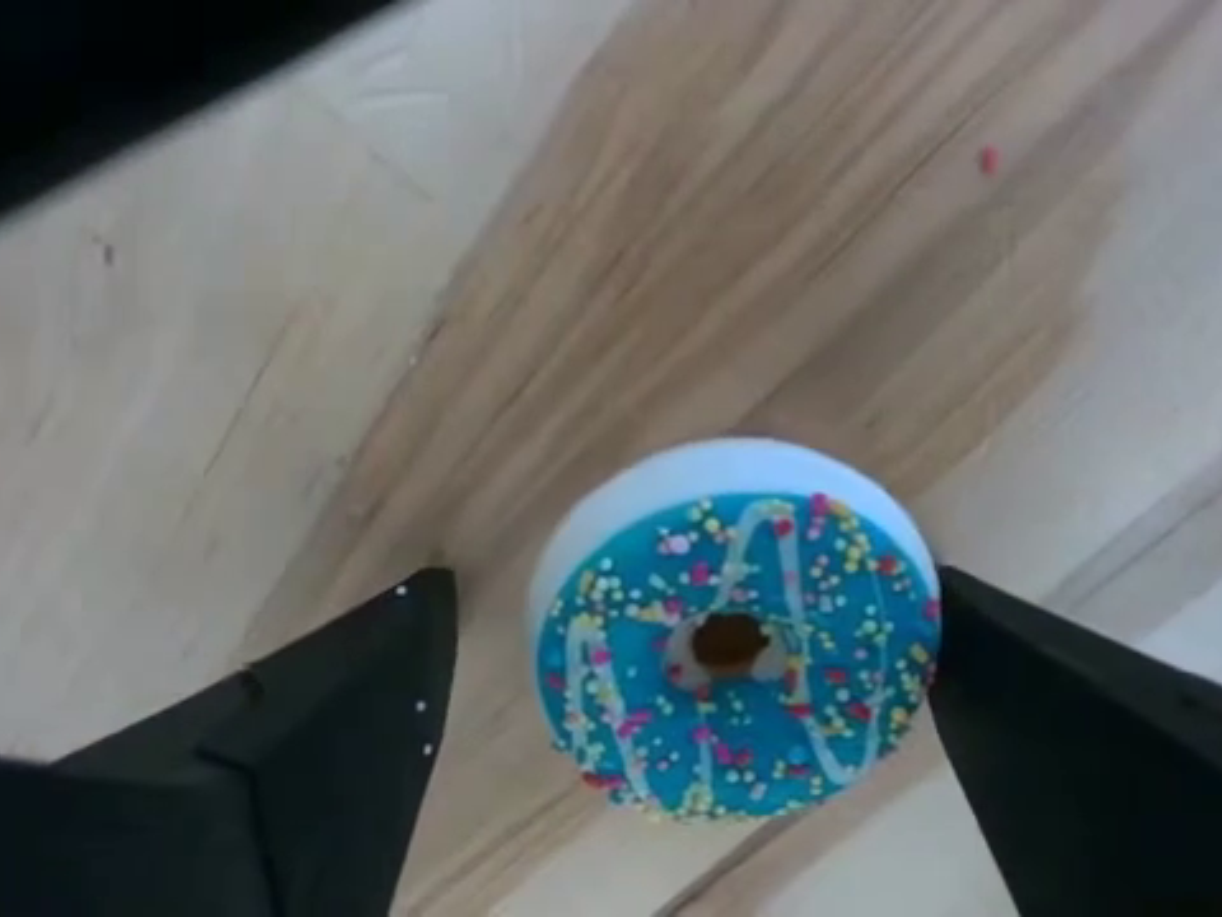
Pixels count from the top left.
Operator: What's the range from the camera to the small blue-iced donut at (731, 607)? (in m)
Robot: 0.089 metres
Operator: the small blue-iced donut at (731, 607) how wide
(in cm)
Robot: 4.5 centimetres
